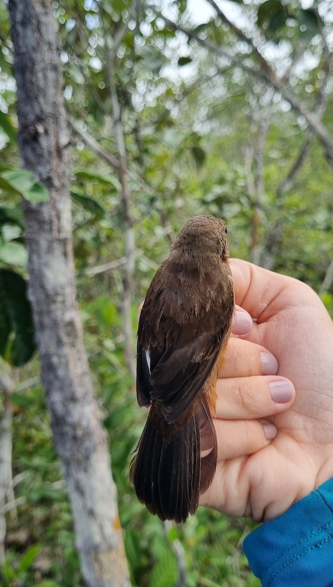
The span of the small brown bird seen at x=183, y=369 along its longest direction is 160 mm.
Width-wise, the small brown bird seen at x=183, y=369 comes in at 42 mm.
